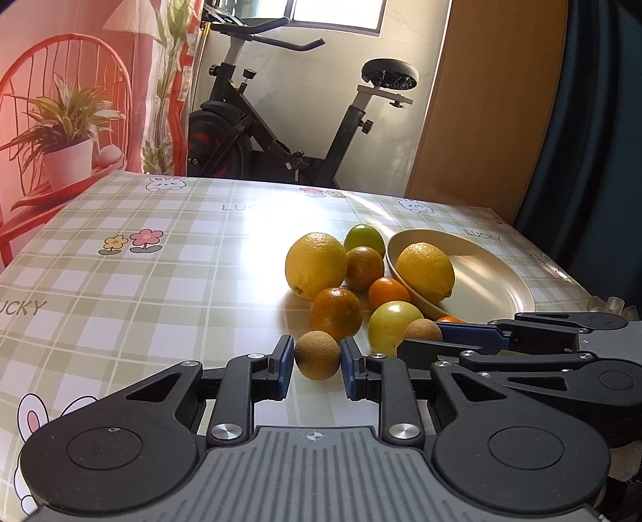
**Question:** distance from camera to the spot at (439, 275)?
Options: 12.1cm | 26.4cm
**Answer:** 26.4cm

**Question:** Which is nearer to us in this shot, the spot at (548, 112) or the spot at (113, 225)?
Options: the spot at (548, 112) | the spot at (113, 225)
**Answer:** the spot at (113, 225)

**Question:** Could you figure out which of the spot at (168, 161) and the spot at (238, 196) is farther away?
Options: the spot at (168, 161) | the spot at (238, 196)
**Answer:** the spot at (168, 161)

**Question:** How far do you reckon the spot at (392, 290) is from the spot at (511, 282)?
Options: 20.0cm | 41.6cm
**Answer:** 20.0cm

